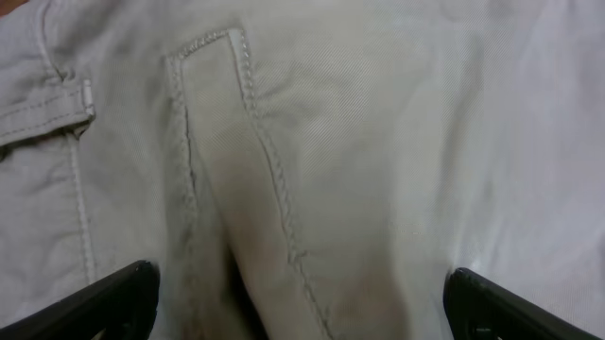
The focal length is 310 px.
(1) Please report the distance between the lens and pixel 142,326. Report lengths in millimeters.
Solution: 88 mm
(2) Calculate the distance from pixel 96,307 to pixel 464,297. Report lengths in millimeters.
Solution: 94 mm
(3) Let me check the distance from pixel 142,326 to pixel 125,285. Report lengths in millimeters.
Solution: 18 mm
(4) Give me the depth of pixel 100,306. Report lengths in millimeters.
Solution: 70 mm
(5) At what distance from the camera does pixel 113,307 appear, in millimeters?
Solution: 75 mm
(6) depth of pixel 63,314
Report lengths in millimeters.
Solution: 61 mm
